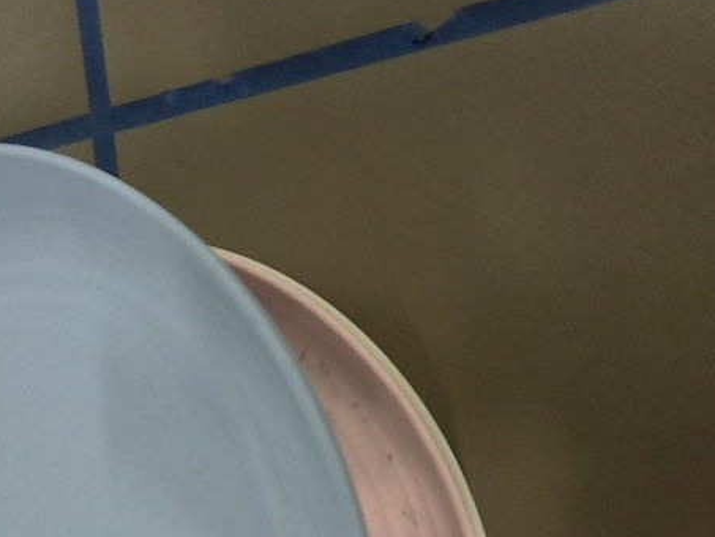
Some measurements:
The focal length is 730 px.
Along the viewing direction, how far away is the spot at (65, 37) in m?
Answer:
0.280
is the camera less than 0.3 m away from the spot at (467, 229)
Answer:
Yes
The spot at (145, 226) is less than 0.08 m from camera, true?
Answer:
No
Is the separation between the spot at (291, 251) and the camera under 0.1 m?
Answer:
No
